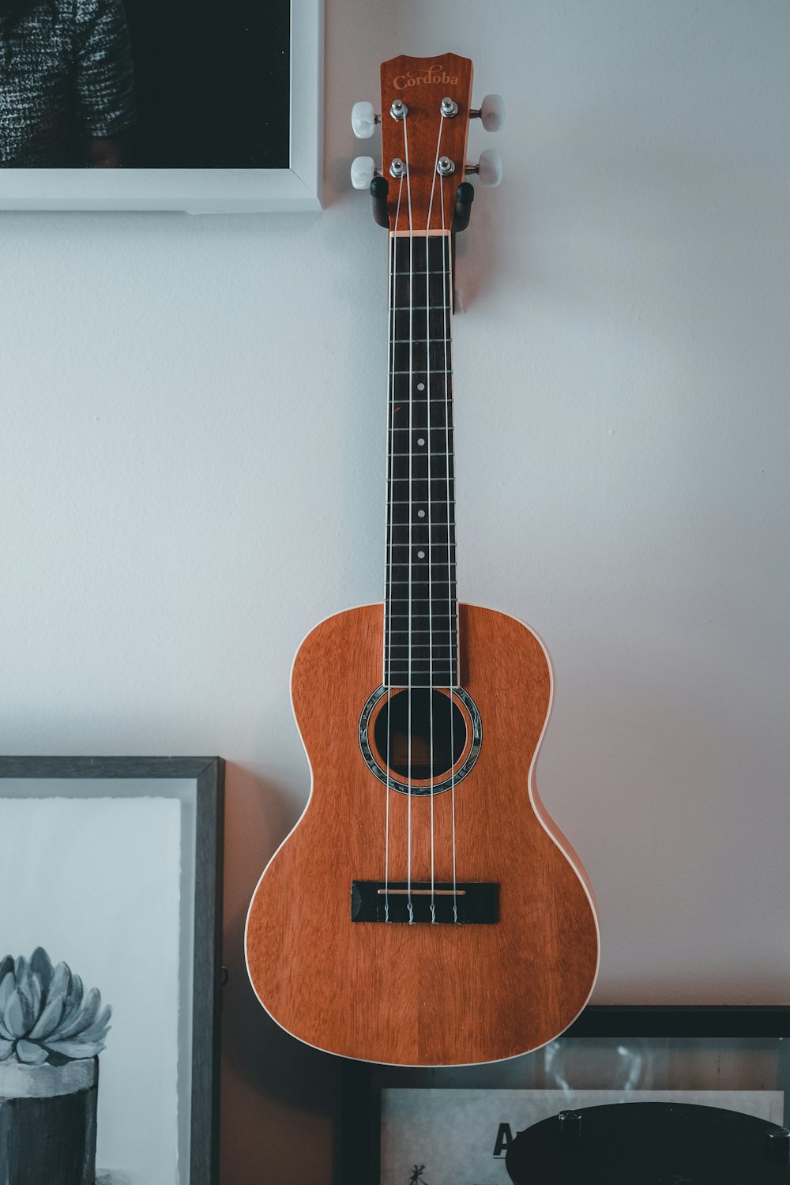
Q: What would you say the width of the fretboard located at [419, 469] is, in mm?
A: 38 millimeters wide.
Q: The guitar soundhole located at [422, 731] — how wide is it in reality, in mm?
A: Maybe 56 millimeters.
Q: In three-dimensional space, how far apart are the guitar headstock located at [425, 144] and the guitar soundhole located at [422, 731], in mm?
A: Roughly 355 millimeters in a straight line.
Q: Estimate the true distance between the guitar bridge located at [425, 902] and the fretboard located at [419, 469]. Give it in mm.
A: My estimate is 252 millimeters.
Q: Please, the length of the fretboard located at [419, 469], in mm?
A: Best guess, 268 millimeters.
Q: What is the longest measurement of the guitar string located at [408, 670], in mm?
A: It's 457 millimeters long.
